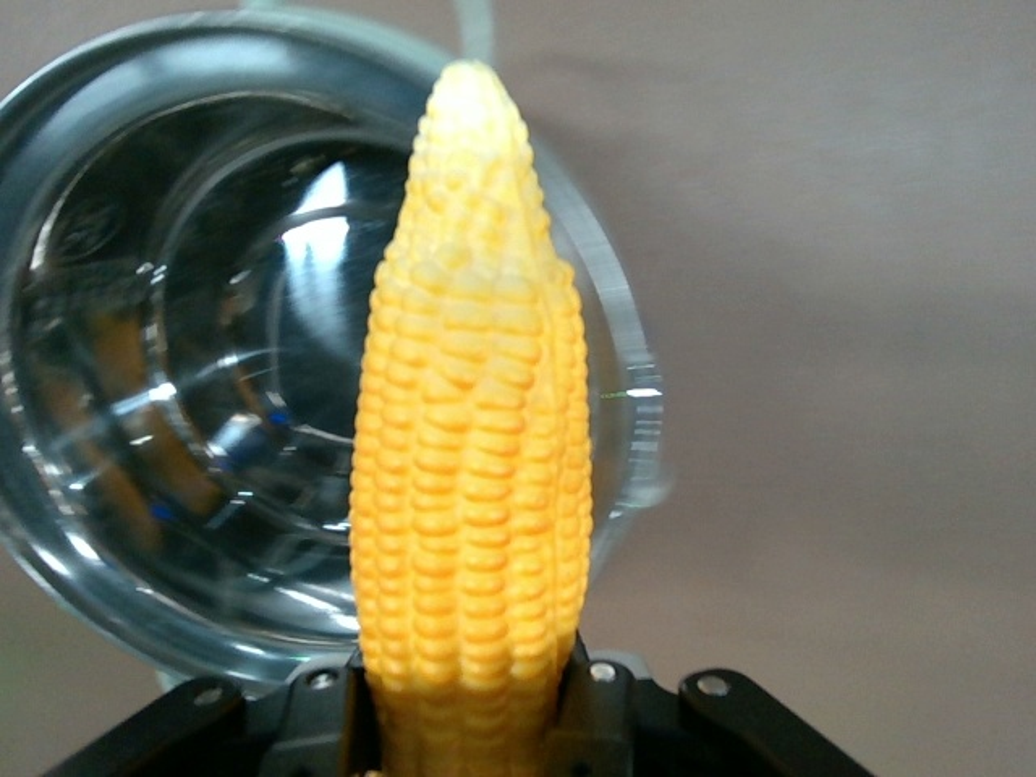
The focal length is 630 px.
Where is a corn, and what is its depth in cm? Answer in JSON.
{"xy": [470, 436], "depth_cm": 9.6}
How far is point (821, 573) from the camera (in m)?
0.35
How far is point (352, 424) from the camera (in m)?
0.32
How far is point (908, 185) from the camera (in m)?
0.28
